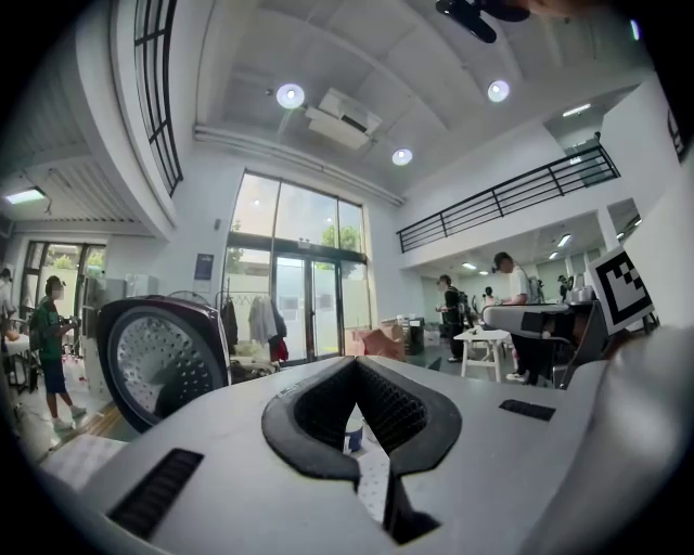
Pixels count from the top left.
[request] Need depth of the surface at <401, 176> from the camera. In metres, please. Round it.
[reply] Approx. 5.0 m.
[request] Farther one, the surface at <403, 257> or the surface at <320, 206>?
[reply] The surface at <403, 257>.
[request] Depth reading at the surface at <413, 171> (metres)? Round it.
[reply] Approx. 4.7 m.
